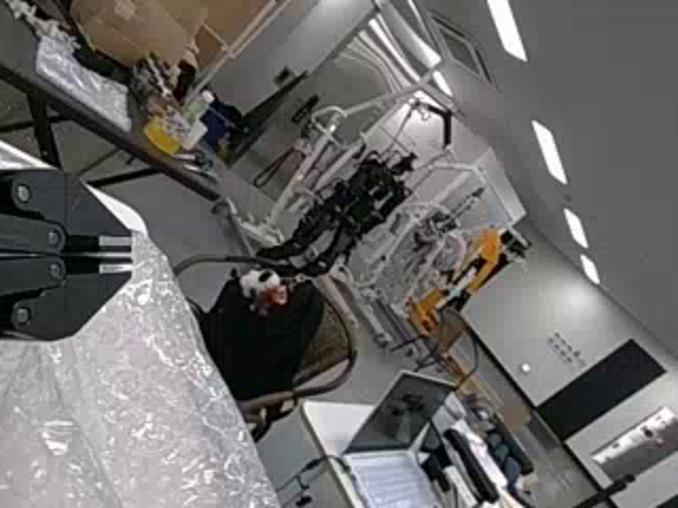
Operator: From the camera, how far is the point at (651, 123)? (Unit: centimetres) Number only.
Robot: 333.0
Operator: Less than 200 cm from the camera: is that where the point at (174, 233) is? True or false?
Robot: false
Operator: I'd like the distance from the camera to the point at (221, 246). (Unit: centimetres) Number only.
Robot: 316.7
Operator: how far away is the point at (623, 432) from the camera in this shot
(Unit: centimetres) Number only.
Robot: 827.8
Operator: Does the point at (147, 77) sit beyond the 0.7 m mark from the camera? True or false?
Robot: true
